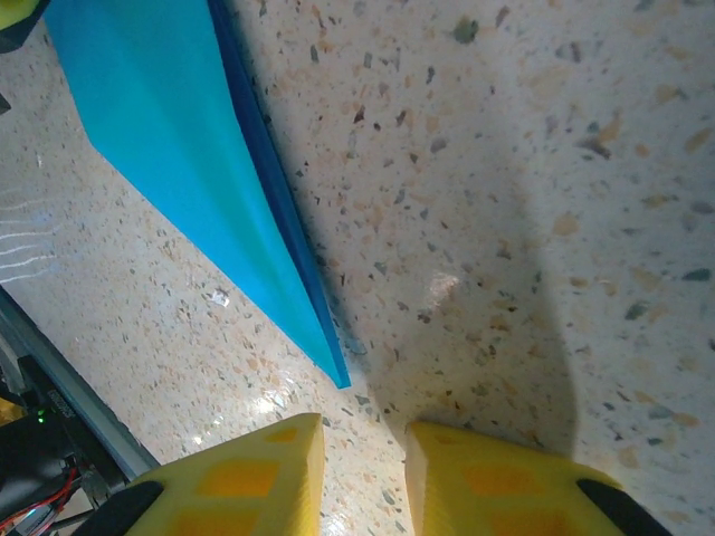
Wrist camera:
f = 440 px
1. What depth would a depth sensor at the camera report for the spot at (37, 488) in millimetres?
304 millimetres
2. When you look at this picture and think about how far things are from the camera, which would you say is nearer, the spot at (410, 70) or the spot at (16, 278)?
the spot at (410, 70)
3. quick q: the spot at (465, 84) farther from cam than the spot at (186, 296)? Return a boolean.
false
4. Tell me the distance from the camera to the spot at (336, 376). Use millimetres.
97 millimetres
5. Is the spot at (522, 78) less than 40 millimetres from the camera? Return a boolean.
false
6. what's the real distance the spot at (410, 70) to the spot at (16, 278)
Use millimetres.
392 millimetres
